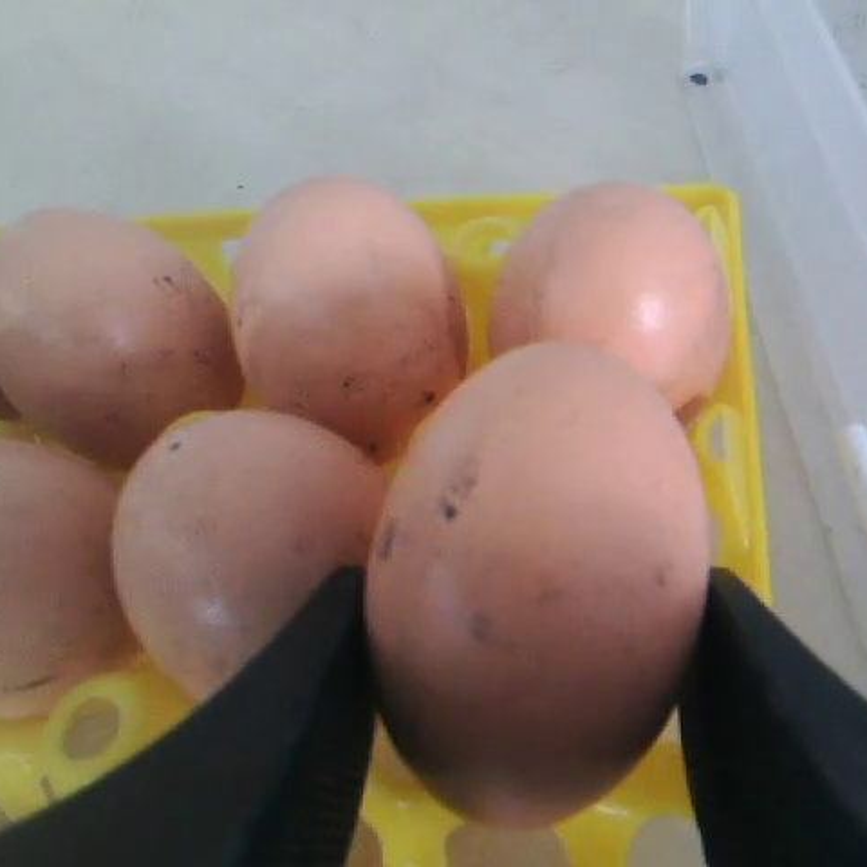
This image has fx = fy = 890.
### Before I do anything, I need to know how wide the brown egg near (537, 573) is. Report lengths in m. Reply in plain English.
The brown egg near (537, 573) measures 0.036 metres across.

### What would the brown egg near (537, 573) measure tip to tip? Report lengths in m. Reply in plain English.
In the real world, the longest dimension of the brown egg near (537, 573) is about 0.054 metres.

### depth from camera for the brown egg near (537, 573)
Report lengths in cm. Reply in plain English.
The estimated depth of the brown egg near (537, 573) from the camera is 8.9 centimetres.

